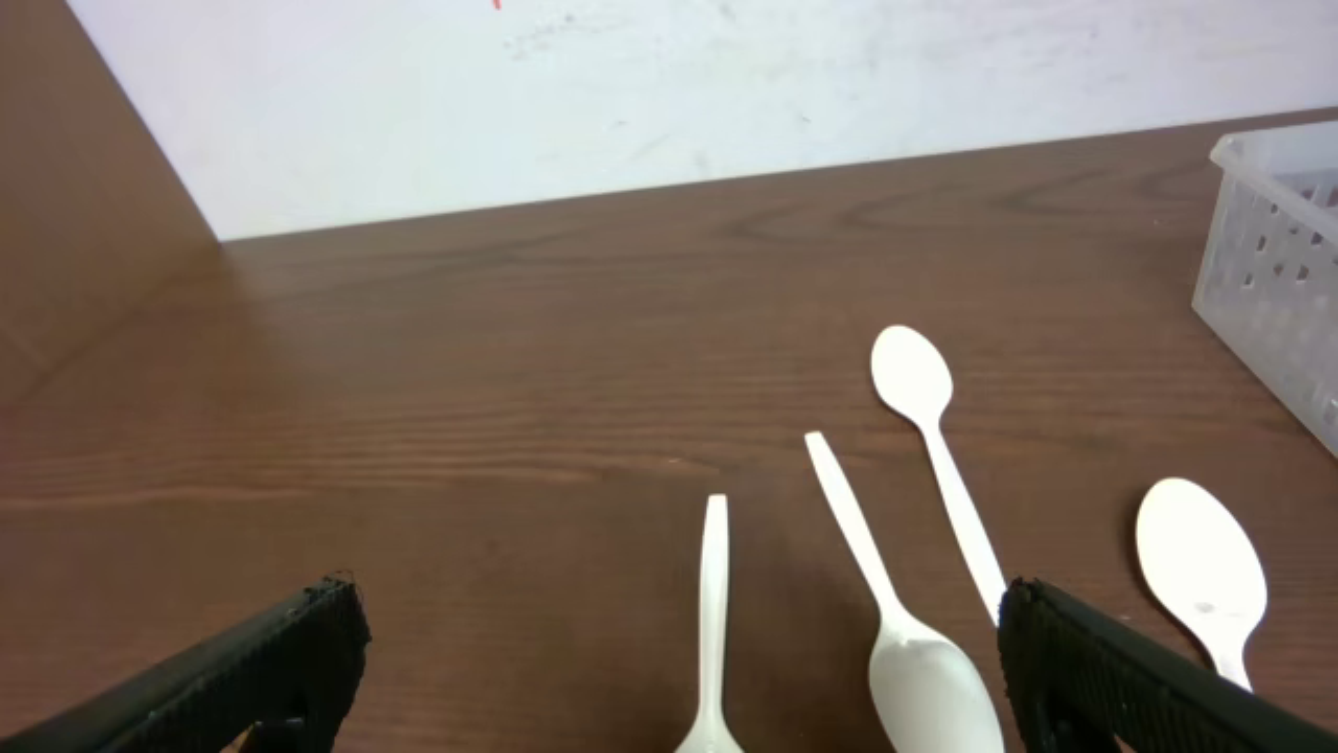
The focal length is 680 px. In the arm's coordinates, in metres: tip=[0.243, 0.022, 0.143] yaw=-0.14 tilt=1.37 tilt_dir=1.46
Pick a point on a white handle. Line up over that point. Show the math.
White handle: at (977, 553)
Going straight down, the gripper lands: below the image
Error right in the image: about 0.100 m
Error up in the image: about 0.117 m
Image right, in the arm's axes = (cos(yaw), sin(yaw)) = (cos(-0.14), sin(-0.14)) = (0.990, -0.140)
Image up, in the arm's axes = (-sin(yaw), cos(yaw)) = (0.140, 0.990)
Move = error right * image right + error up * image up = 0.100 * (0.990, -0.140) + 0.117 * (0.140, 0.990) = (0.115, 0.102) m
Target = tip + move = (0.243, 0.022) + (0.115, 0.102) = (0.358, 0.124) m
Distance to move = sqrt(0.115^2 + 0.102^2) = 0.154 m
Lined up already (within 0.02 m)? 0.154 >= 0.02, so no
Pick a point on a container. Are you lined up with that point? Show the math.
Container: at (1265, 291)
Going straight down, the gripper lands: below the image
Error right in the image: about 0.252 m
Error up in the image: about 0.209 m
Image right, in the arm's axes = (cos(yaw), sin(yaw)) = (cos(-0.14), sin(-0.14)) = (0.990, -0.140)
Image up, in the arm's axes = (-sin(yaw), cos(yaw)) = (0.140, 0.990)
Move = error right * image right + error up * image up = 0.252 * (0.990, -0.140) + 0.209 * (0.140, 0.990) = (0.279, 0.172) m
Target = tip + move = (0.243, 0.022) + (0.279, 0.172) = (0.522, 0.194) m
Distance to move = sqrt(0.279^2 + 0.172^2) = 0.328 m
Lined up (within 0.02 m)? 0.328 >= 0.02, so no
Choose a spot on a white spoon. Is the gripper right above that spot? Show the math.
White spoon: at (912, 379)
Going straight down, the gripper lands: below the image
Error right in the image: about 0.101 m
Error up in the image: about 0.220 m
Image right, in the arm's axes = (cos(yaw), sin(yaw)) = (cos(-0.14), sin(-0.14)) = (0.990, -0.140)
Image up, in the arm's axes = (-sin(yaw), cos(yaw)) = (0.140, 0.990)
Move = error right * image right + error up * image up = 0.101 * (0.990, -0.140) + 0.220 * (0.140, 0.990) = (0.131, 0.204) m
Target = tip + move = (0.243, 0.022) + (0.131, 0.204) = (0.374, 0.226) m
Distance to move = sqrt(0.131^2 + 0.204^2) = 0.242 m
Lined up (within 0.02 m)? 0.242 >= 0.02, so no
